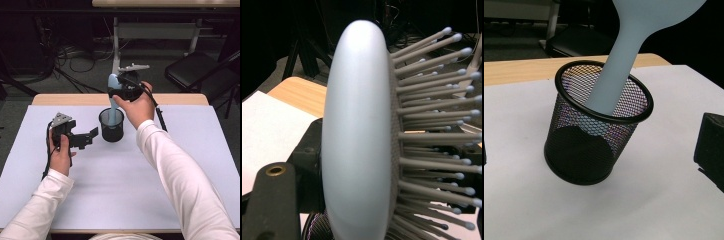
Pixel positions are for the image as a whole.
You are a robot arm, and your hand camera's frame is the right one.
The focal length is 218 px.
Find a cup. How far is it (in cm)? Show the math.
Position in the image: (596, 135)
Edge pixels: (553, 109), (628, 140)
Size in pixels = √((628 - 553)² + (140 - 109)²) = 81 px
Physical size ≈ 7.3 cm
Depth = focal length × physical size / size in pixels = 218 × 7.3 / 81 = 19.6 cm
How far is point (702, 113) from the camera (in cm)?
39.5
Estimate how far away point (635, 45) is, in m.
0.169
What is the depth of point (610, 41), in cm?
113.1
